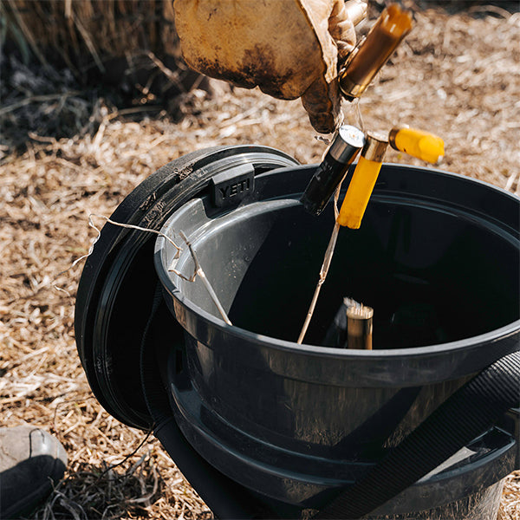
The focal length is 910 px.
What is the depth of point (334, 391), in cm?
64.6
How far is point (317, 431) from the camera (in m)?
0.669
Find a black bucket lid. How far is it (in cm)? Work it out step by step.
Pixel: (137, 276)
Endpoints: (90, 385), (207, 148)
Size in the image = √((207 - 90)² + (385 - 148)²) = 264 px
Real size ≈ 23.4 cm
Depth = focal length × real size / size in the image = 910 × 23.4 / 264 = 80.7 cm
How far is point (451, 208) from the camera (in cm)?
81.3
